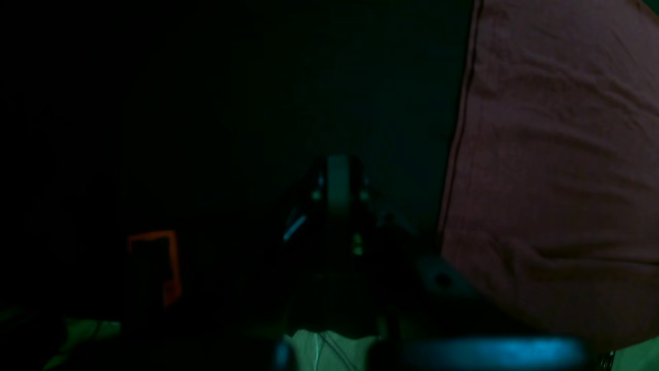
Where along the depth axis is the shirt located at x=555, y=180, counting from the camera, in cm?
25.3 cm

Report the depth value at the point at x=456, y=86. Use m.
0.239 m

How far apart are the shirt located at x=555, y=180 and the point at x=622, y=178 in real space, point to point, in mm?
82 mm

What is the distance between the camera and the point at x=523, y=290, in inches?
9.3 in

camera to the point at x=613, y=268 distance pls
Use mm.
251 mm

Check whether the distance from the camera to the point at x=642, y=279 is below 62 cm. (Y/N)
Y

